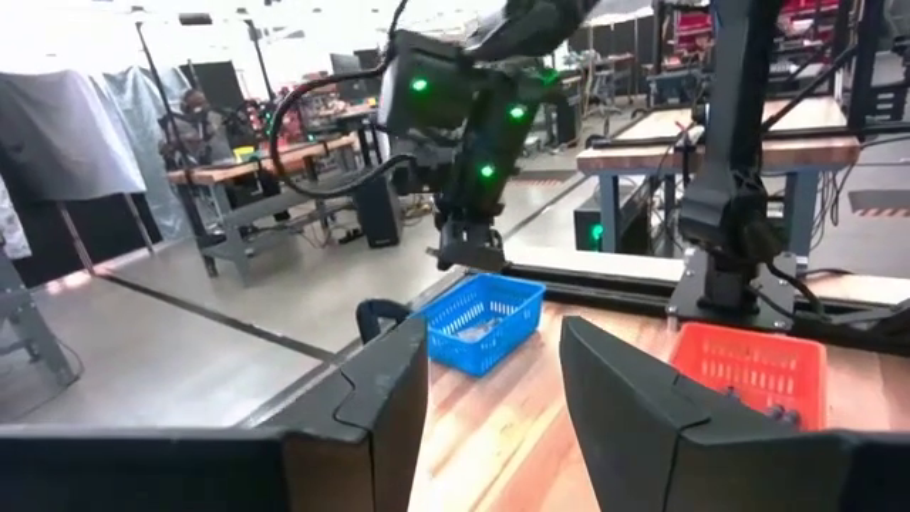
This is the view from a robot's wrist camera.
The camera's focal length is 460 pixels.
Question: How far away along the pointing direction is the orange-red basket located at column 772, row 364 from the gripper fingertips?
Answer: Roughly 27.1 cm.

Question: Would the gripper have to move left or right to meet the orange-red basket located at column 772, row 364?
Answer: My answer: right.

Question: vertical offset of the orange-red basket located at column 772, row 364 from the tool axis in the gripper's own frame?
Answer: Go 18.2 cm down.

